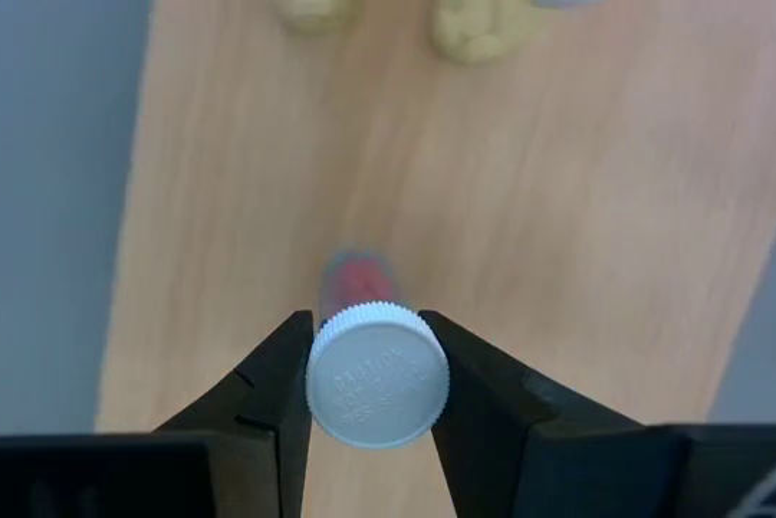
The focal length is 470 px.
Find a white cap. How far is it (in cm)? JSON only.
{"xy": [378, 371], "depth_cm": 8.1}
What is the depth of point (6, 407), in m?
0.191
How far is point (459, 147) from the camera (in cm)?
13.6
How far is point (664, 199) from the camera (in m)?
0.139
